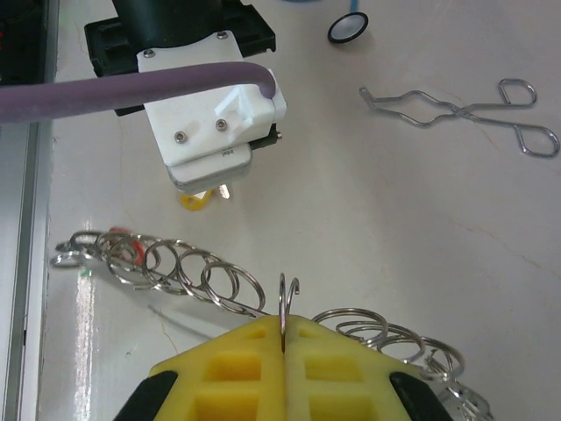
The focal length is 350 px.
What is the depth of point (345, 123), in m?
0.340
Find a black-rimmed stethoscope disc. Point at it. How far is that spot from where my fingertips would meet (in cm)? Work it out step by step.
Where the fingertips would meet: pixel (283, 333), depth ≈ 9.4 cm
Black-rimmed stethoscope disc: pixel (345, 30), depth ≈ 38.0 cm
Forward = object depth − fingertip depth = 38.0 − 9.4 = 28.6 cm
Right of the fingertips ≈ 7.3 cm
Down from the fingertips ≈ -23.4 cm
Straight-line distance = √(forward² + right² + down²) = √(28.6² + 7.3² + (-23.4)²) = 37.7 cm
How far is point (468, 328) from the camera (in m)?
0.271
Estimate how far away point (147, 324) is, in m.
0.241
